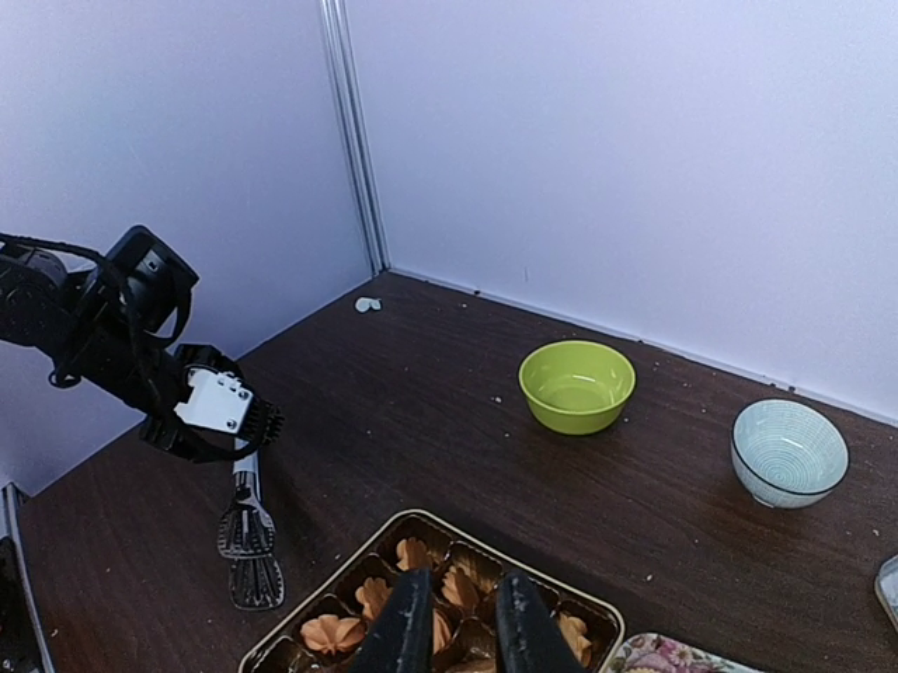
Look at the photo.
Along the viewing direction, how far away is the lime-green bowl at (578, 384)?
Estimated at 48.9cm.
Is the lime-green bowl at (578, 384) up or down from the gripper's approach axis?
The gripper should go down.
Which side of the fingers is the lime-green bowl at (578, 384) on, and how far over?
Approximately 12.6cm right.
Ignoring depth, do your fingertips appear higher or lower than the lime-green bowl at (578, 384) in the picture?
In the picture, the fingertips appear lower than the lime-green bowl at (578, 384).
